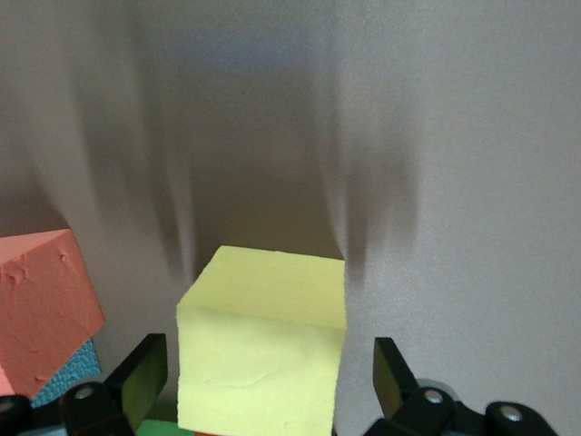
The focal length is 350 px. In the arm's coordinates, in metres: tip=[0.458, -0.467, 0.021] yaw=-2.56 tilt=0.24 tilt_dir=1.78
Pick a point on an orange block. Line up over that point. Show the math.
Orange block: at (51, 313)
Spot straight below the gripper: (271, 354)
Error right in the image ≈ -0.106 m
Error up in the image ≈ 0.018 m
Image right, in the arm's axes = (cos(yaw), sin(yaw)) = (cos(-2.56), sin(-2.56)) = (-0.836, -0.549)
Image up, in the arm's axes = (-sin(yaw), cos(yaw)) = (0.549, -0.836)
Move = error right × image right + error up × image up = -0.106 × (-0.836, -0.549) + 0.018 × (0.549, -0.836) = (0.098, 0.043) m
Goal = tip + move = (0.458, -0.467) + (0.098, 0.043) = (0.556, -0.424) m
Distance to move = √(0.098² + 0.043²) = 0.107 m
Lined up already (within 0.02 m)? 0.107 ≥ 0.02, so no
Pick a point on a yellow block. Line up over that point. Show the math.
Yellow block: at (263, 322)
Spot straight below the gripper: (271, 354)
Error right in the image ≈ 0.003 m
Error up in the image ≈ 0.039 m
Image right, in the arm's axes = (cos(yaw), sin(yaw)) = (cos(-2.56), sin(-2.56)) = (-0.836, -0.549)
Image up, in the arm's axes = (-sin(yaw), cos(yaw)) = (0.549, -0.836)
Move = error right × image right + error up × image up = 0.003 × (-0.836, -0.549) + 0.039 × (0.549, -0.836) = (0.019, -0.034) m
Goal = tip + move = (0.458, -0.467) + (0.019, -0.034) = (0.477, -0.501) m
Distance to move = √(0.019² + (-0.034)²) = 0.039 m
Lined up already (within 0.02 m)? 0.039 ≥ 0.02, so no
